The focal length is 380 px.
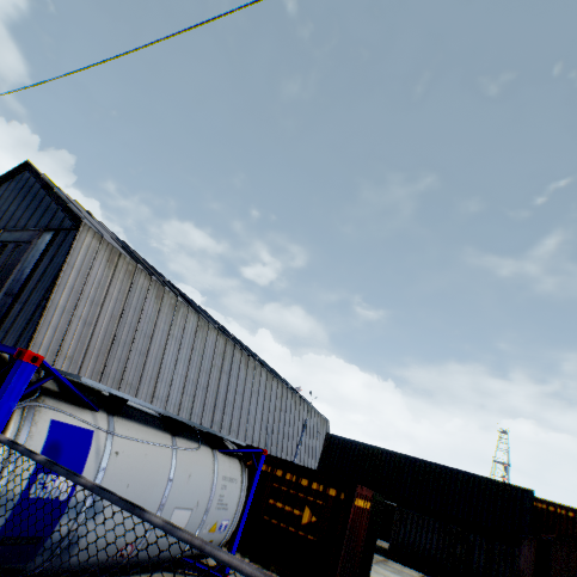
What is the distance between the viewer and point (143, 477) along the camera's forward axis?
6074mm

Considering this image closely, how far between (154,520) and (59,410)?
3455 millimetres

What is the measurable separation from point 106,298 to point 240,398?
1686 cm

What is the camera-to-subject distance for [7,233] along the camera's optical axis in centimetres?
2427

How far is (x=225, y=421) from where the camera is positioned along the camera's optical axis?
31.2 m

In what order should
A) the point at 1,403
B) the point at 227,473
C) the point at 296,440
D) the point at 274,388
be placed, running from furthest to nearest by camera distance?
1. the point at 296,440
2. the point at 274,388
3. the point at 227,473
4. the point at 1,403

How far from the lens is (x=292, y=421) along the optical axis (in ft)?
146

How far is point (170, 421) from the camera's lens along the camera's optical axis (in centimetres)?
732

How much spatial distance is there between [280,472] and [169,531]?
33.9ft

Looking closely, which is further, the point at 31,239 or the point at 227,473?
the point at 31,239

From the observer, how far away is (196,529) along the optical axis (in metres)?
7.41

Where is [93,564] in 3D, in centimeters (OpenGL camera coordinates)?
(-312, -444, -565)

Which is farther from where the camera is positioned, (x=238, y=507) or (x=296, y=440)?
(x=296, y=440)

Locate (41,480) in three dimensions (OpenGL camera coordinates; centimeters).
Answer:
(-315, -247, -455)

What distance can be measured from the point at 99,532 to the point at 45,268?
19.1 meters

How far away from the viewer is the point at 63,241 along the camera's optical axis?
21.3 m

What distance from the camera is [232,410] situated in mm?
32456

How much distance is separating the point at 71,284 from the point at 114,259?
3.49 m

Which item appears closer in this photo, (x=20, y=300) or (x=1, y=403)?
(x=1, y=403)

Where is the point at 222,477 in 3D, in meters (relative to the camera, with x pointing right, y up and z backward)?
(-1.46, -4.24, -8.17)

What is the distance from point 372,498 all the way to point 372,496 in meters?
0.10

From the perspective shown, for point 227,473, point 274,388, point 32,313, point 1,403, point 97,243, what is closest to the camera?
point 1,403

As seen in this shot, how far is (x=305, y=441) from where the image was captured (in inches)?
1869
